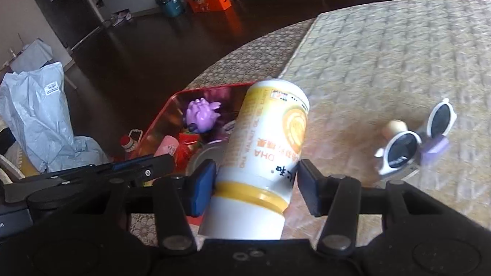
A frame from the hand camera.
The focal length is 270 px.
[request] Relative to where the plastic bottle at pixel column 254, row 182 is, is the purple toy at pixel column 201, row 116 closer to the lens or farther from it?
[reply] Farther.
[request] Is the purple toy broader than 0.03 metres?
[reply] Yes.
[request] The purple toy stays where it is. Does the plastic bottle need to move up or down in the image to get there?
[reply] Up.
